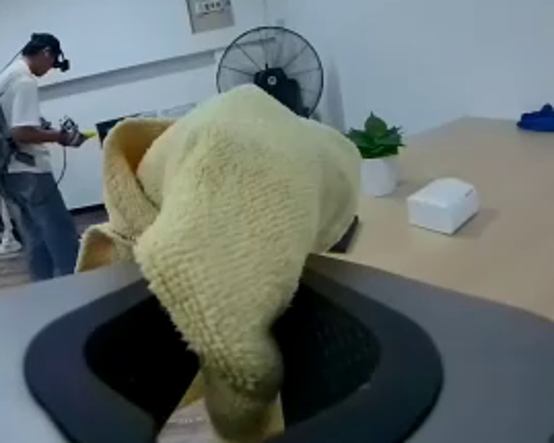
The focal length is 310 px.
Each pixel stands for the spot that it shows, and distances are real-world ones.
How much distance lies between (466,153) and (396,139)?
0.309 metres

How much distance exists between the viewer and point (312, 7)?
2.029 metres

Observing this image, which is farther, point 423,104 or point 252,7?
point 252,7

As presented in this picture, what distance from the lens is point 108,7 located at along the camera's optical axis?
93.61 inches

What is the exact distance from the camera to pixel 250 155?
78 mm

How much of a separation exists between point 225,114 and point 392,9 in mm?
1655

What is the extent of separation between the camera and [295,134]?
0.091 meters

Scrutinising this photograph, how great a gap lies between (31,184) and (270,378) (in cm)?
181.3

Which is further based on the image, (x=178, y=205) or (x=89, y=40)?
(x=89, y=40)

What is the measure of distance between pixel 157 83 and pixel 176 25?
66.0 centimetres

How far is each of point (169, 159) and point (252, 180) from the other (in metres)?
0.031

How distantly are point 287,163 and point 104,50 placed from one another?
11.389 feet

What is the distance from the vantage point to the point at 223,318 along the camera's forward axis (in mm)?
79

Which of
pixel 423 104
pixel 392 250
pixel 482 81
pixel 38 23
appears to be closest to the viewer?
pixel 392 250

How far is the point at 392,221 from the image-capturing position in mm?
611

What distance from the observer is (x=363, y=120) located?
1996 millimetres

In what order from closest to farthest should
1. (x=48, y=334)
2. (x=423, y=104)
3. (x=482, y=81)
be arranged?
(x=48, y=334), (x=482, y=81), (x=423, y=104)

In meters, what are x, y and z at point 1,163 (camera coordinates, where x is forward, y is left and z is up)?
(1.303, 1.463, 0.186)

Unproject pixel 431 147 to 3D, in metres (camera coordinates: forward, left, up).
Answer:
(0.935, -0.496, 0.208)

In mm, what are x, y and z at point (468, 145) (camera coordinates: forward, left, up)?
(874, -591, 194)

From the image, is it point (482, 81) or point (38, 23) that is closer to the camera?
point (482, 81)

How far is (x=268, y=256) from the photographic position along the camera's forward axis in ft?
0.272

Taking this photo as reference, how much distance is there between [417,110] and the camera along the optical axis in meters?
1.449
